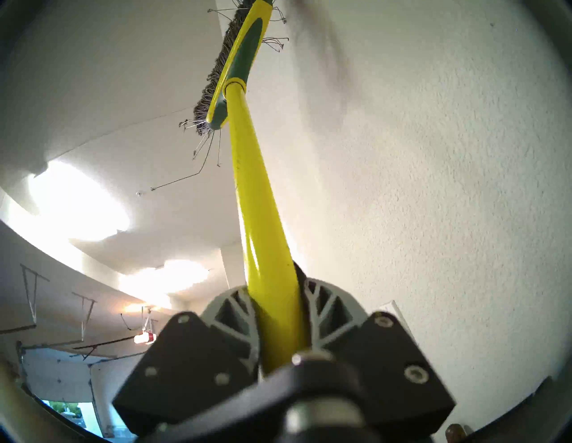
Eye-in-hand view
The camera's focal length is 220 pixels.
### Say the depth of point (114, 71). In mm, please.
1345 mm.

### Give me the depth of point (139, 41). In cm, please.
Roughly 125 cm from the viewpoint.

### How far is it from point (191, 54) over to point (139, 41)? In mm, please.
It's about 397 mm.

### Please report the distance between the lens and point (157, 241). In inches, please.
About 127 in from the camera.

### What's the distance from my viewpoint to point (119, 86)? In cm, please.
Maybe 145 cm.

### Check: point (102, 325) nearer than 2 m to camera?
No.

